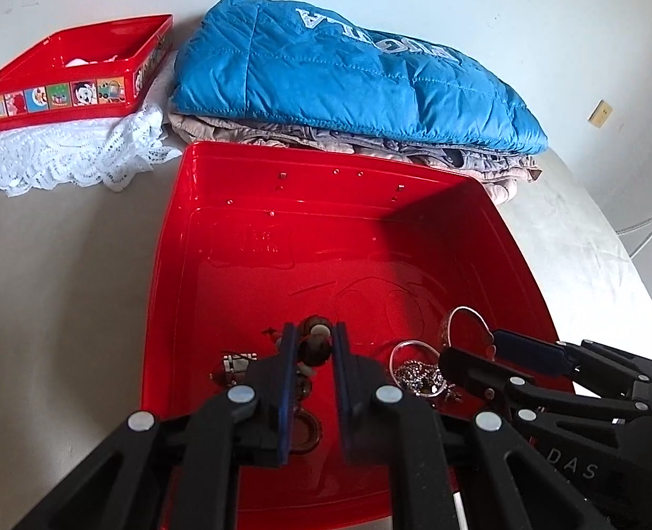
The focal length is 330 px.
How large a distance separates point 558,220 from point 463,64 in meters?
0.286

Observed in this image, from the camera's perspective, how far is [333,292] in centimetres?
24.0

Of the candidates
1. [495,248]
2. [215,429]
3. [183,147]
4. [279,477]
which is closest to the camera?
[215,429]

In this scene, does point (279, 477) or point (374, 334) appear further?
point (374, 334)

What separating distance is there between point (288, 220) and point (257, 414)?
211 mm

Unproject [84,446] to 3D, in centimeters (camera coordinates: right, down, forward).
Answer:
(-13.9, 10.7, 12.7)

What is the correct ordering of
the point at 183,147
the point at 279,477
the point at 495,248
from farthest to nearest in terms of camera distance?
1. the point at 183,147
2. the point at 495,248
3. the point at 279,477

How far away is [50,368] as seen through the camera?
0.473 ft

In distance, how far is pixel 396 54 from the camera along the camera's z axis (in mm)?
320

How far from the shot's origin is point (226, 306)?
0.692ft

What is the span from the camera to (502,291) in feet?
0.781

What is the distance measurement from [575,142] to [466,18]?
0.589m

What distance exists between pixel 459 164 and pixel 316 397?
28.7 cm

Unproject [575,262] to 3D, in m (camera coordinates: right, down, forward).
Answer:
(0.366, -0.001, 0.372)

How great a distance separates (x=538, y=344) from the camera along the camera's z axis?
6.08 inches

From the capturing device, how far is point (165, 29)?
1.095 ft

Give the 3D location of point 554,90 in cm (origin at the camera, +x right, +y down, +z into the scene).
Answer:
(58.4, -43.2, 58.0)

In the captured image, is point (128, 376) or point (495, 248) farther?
point (495, 248)

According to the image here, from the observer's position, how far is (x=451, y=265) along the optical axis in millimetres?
288

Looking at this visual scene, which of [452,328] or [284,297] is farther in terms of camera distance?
[452,328]

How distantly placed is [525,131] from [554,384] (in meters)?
0.320

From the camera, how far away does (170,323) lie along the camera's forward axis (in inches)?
6.76

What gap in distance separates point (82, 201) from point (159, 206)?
0.254ft
